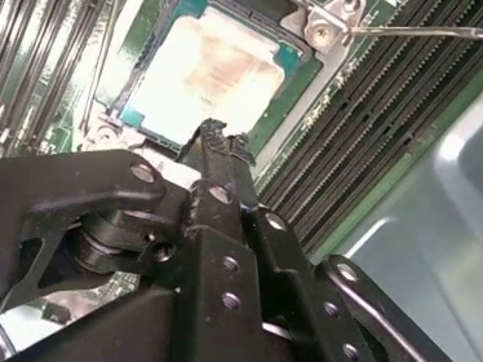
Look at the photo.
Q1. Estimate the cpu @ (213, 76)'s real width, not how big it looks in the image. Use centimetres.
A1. 4.3cm

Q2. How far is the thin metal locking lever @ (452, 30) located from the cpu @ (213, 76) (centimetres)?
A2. 8.1cm

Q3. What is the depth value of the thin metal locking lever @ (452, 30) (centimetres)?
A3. 17.0cm

